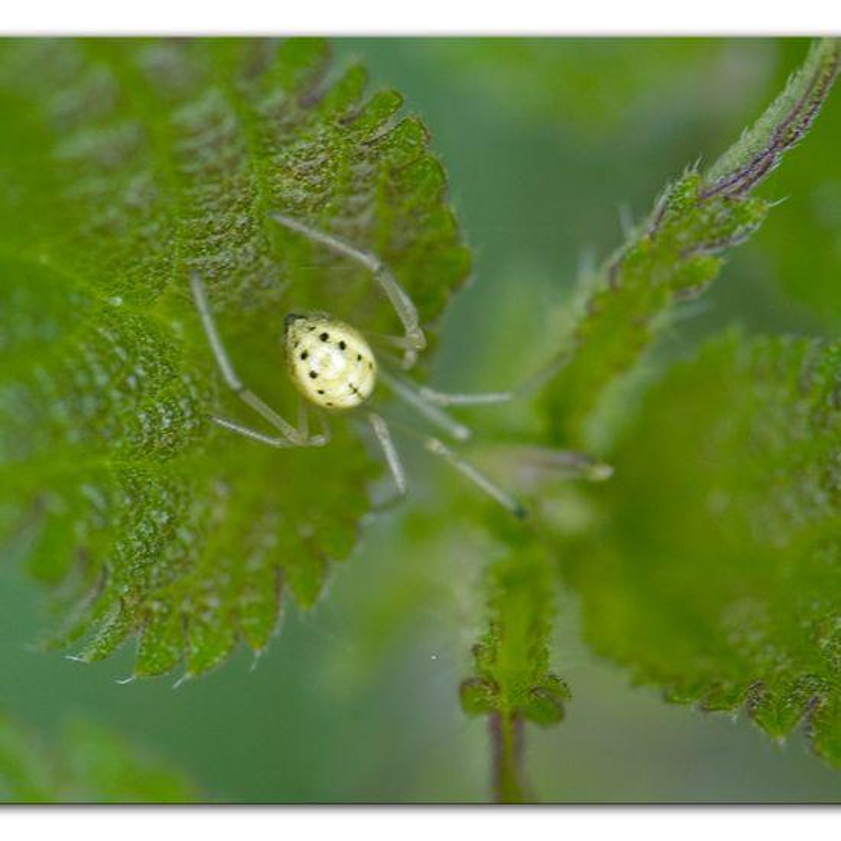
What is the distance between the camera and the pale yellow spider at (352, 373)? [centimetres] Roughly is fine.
7 cm.
